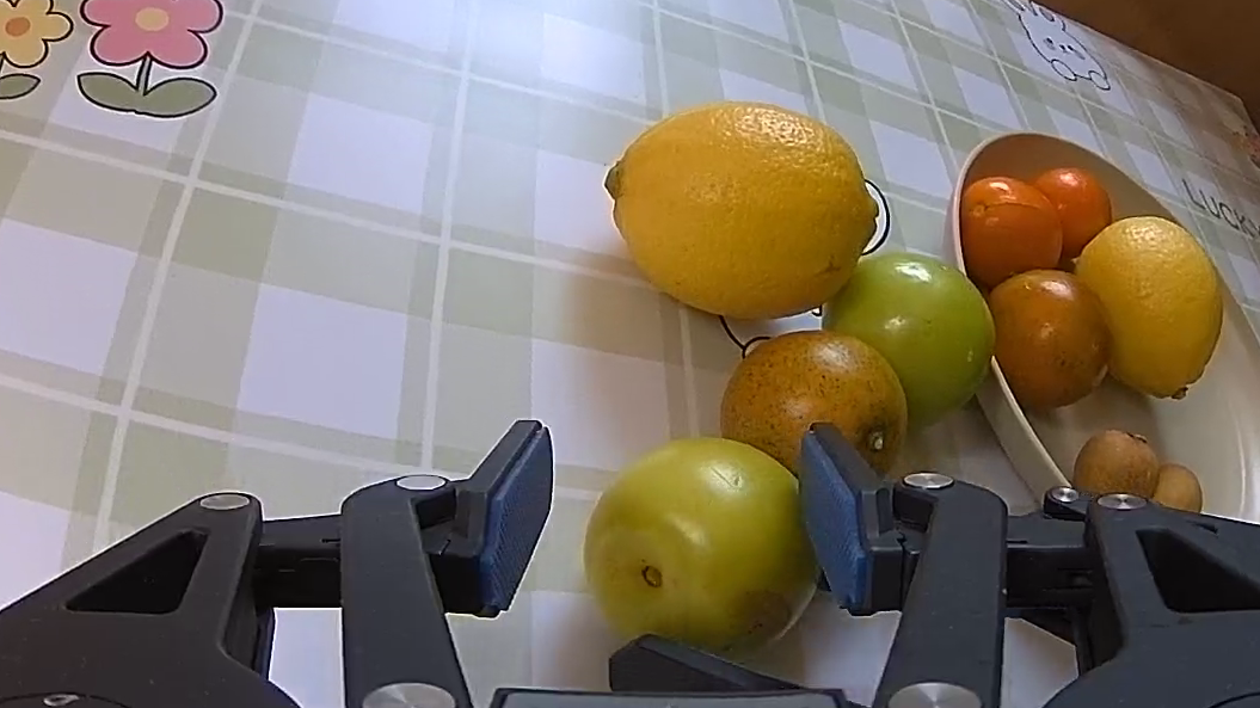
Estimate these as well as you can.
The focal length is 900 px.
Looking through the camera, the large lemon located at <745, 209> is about 19.9 centimeters away.
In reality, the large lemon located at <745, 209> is 5.8 centimeters wide.
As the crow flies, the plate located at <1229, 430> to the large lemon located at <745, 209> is 25.0 centimeters.
